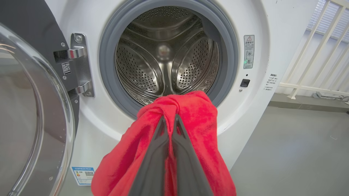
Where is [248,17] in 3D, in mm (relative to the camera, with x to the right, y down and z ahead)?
(148, -151, 259)

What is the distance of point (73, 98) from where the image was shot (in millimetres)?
233

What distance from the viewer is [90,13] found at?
22.1 centimetres

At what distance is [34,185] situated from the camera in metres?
0.170

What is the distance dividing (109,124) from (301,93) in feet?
5.887

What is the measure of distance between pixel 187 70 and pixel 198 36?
0.495 ft

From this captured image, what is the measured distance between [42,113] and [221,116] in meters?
0.369

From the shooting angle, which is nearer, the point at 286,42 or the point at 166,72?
the point at 286,42

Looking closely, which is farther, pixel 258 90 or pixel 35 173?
pixel 258 90

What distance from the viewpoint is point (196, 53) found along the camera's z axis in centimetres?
58.0

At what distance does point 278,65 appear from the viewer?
0.298 meters

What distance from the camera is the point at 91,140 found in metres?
0.323

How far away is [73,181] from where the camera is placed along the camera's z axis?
0.409 meters

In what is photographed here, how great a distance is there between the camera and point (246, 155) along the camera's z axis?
2.200 feet

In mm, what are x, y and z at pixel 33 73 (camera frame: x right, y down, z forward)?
(-168, -24, 152)

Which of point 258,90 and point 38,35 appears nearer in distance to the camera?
point 38,35

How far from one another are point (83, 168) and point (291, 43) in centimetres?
61.0
